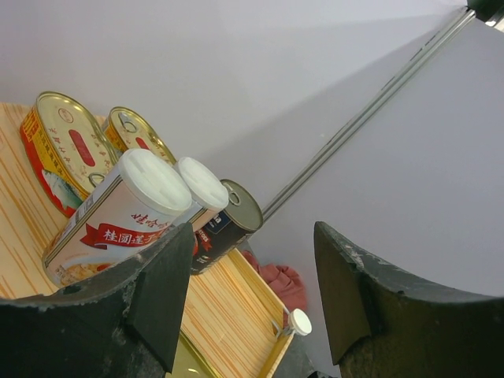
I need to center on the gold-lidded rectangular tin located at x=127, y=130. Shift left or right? Left
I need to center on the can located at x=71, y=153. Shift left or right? Left
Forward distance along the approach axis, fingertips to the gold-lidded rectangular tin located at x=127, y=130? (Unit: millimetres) Around 239mm
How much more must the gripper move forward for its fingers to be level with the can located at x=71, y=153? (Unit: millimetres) Around 143mm
